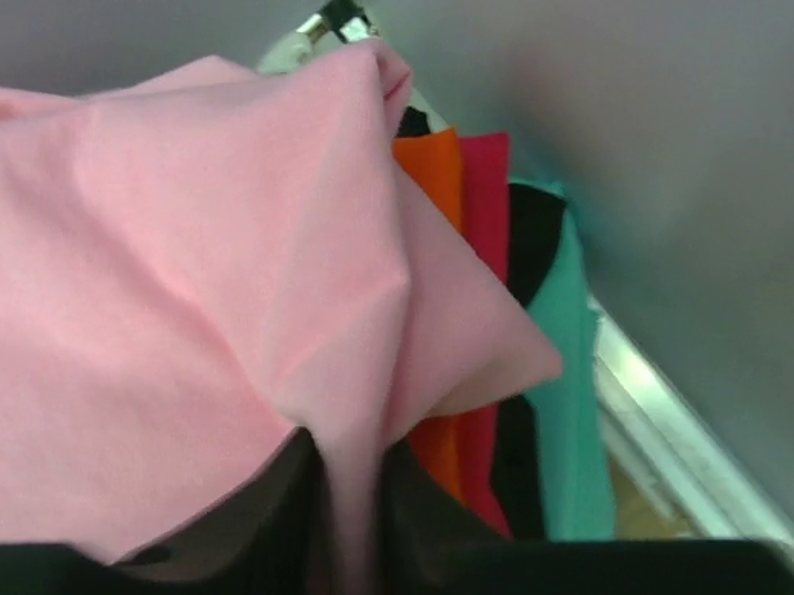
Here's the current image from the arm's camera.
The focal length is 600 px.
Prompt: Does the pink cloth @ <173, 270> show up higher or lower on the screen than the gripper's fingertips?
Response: Higher.

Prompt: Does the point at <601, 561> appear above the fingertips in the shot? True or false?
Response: False.

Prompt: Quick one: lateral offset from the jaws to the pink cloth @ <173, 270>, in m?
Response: left 0.047

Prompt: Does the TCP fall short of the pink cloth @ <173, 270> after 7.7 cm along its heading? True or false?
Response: False.

